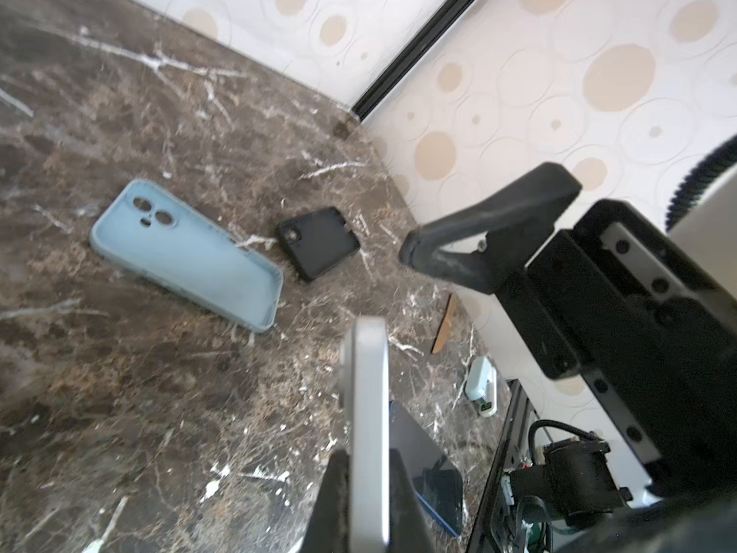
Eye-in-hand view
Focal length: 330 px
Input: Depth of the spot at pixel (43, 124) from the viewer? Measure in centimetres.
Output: Depth: 24.3cm.
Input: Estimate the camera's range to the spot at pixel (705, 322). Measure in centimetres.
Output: 10.8cm, roughly.
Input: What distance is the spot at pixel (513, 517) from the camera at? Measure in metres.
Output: Roughly 0.443m.
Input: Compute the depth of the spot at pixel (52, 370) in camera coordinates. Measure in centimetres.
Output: Close to 18.4cm.
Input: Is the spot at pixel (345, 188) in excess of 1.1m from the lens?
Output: No
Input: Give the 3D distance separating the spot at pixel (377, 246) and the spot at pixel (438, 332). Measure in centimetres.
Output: That's roughly 17.5cm.
